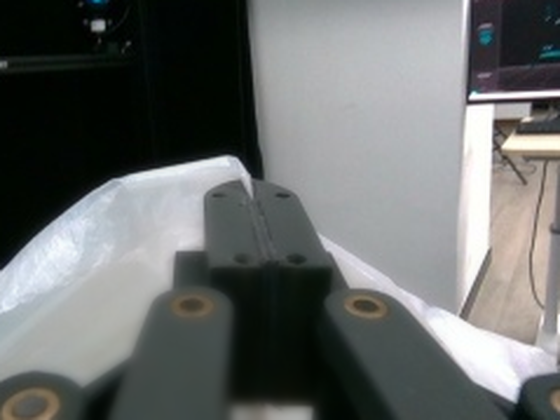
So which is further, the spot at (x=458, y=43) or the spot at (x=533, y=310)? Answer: the spot at (x=533, y=310)
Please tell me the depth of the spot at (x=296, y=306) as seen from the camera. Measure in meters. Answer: 0.08 m
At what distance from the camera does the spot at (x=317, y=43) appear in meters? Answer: 1.77 m
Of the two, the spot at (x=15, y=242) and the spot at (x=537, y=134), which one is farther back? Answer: the spot at (x=537, y=134)
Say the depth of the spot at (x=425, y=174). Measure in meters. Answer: 1.78 m
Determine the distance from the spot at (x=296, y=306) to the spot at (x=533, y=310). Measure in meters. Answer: 2.17 m
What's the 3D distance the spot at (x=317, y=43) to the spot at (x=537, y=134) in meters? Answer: 0.73 m
